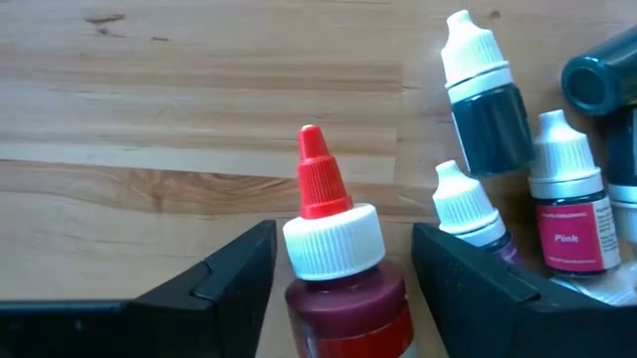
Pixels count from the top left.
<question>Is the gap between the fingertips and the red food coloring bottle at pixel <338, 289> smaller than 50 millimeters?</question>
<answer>yes</answer>
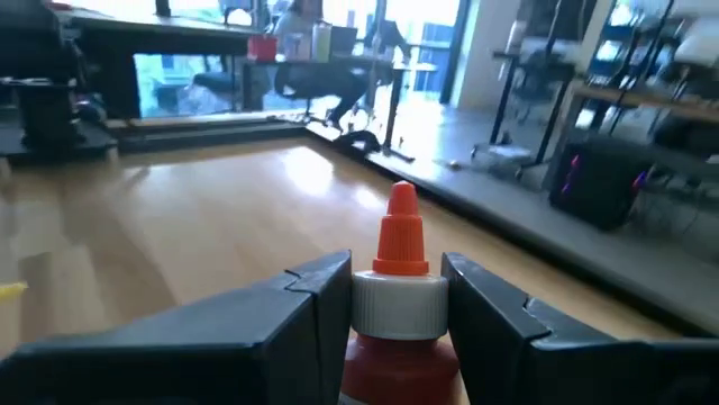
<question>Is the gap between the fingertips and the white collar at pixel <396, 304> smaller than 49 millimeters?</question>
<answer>yes</answer>
